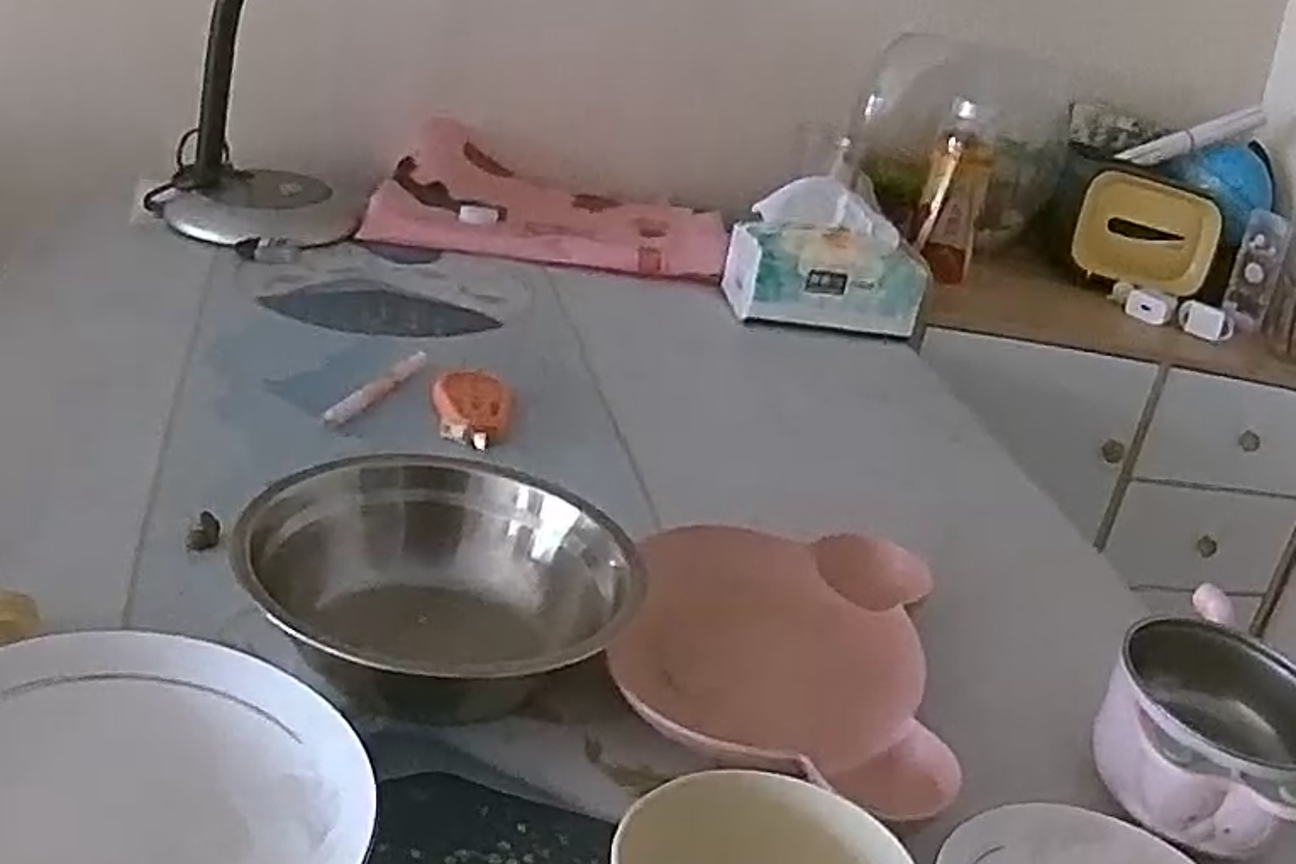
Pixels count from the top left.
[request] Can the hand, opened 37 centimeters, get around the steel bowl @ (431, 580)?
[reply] Yes
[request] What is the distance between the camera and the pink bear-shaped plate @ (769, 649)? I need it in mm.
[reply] Approximately 645 millimeters
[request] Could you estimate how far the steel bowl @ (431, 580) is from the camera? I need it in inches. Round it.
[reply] Approximately 25 inches
